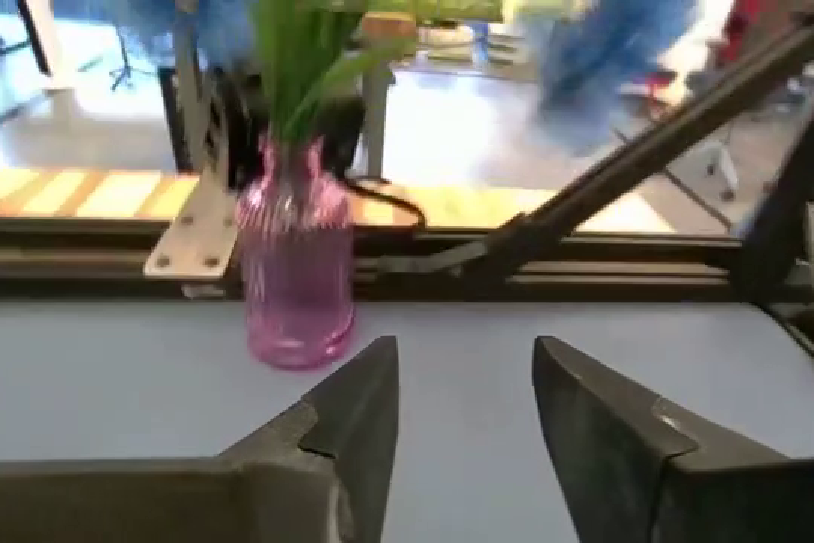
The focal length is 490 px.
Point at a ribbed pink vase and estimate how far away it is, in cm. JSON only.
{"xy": [293, 204], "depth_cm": 24.9}
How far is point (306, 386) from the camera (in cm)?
27.8
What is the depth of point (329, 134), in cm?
26.1
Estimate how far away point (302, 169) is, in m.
0.249
